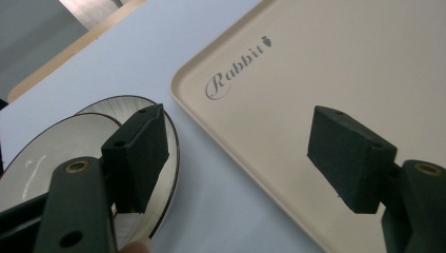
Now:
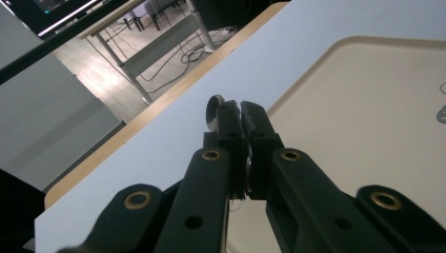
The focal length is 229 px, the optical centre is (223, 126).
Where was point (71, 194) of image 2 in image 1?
[35, 89]
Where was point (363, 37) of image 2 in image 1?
out of view
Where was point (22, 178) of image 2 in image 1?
out of view
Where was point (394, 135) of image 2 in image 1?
[407, 24]
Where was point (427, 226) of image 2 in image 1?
on the gripper
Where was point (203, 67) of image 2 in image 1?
out of view
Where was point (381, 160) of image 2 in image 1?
[386, 49]
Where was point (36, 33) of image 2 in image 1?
out of view
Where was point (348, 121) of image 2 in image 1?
[356, 11]
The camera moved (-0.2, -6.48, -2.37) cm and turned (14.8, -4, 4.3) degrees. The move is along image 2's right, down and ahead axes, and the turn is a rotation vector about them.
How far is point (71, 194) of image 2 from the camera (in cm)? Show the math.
In image 1: (35, 89)
Lens distortion: small
Without the rotation = (35, 89) rotated by (-14.8, 4, -4.3) degrees = (60, 162)
Parallax in y = 162 - 194 = -32 px
Pixels from centre = 162 - 126 = 36 px
Depth = (focal length * move down - pixels from centre * move ahead) / parallax = (229 * (-6.48) - 36 * (-2.37)) / (-32) = (-1483.92 - (-85.32)) / (-32) = -1398.6 / (-32) = 43.7 cm
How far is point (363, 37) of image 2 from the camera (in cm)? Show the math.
In image 1: out of view, so can't triangulate
Estimated depth ≈ 37.0 cm
